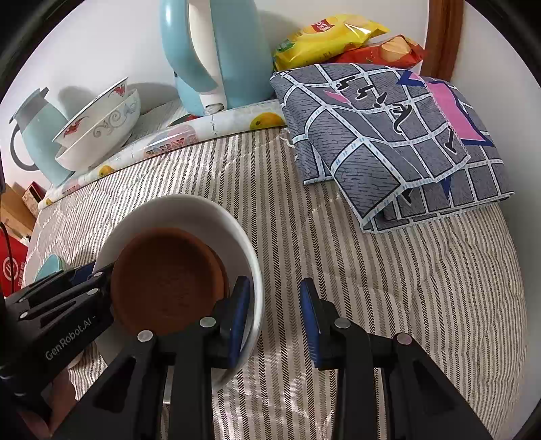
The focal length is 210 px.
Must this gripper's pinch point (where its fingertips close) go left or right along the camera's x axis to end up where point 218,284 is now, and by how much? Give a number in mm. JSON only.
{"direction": "left", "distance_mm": 33}

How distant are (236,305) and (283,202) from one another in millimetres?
110

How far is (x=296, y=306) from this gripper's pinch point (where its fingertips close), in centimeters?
2.3

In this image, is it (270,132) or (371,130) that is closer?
(371,130)

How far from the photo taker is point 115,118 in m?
0.205

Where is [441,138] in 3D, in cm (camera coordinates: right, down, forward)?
(17.3, -9.5, 14.8)

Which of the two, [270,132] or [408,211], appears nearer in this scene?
[408,211]

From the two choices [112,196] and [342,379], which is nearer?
[342,379]

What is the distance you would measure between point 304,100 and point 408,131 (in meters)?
0.107

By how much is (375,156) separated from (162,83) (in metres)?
0.418

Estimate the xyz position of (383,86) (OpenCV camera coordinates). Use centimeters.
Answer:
(11.1, -14.7, 15.4)

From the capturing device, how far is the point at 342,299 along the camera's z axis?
137 millimetres

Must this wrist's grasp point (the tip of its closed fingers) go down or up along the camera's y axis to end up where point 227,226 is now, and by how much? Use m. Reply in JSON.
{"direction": "up", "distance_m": 0.038}

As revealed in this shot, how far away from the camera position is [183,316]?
0.107m

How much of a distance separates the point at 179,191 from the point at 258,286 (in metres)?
0.154

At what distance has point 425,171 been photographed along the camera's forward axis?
0.144m

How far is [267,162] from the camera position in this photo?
7.93 inches

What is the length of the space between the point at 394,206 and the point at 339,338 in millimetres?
124

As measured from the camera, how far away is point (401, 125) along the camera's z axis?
156mm

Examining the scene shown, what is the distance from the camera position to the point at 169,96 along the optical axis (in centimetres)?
32.1

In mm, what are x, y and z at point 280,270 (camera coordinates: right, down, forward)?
(4, 30, 152)

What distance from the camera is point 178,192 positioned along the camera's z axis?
0.199 m

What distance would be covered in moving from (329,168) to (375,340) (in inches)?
4.54

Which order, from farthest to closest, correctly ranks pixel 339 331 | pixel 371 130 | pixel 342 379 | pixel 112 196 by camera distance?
pixel 112 196 → pixel 371 130 → pixel 339 331 → pixel 342 379

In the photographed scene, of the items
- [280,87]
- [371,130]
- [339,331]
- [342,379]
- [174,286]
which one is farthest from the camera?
[280,87]

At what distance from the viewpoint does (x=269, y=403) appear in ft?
0.353

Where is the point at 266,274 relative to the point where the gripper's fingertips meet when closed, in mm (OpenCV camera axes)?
(-8, -4, 22)
